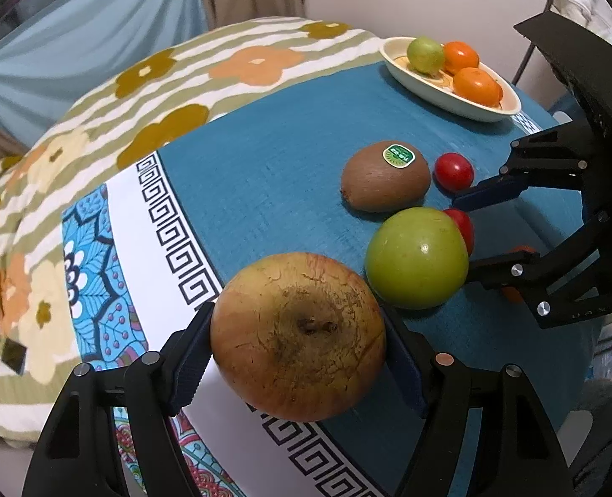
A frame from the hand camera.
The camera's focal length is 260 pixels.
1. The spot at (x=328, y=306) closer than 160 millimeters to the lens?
Yes
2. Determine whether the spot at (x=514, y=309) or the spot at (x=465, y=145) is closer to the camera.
The spot at (x=514, y=309)
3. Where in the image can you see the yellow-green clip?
I don't see the yellow-green clip anywhere in the frame.
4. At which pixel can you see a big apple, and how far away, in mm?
(x=298, y=335), 81 millimeters
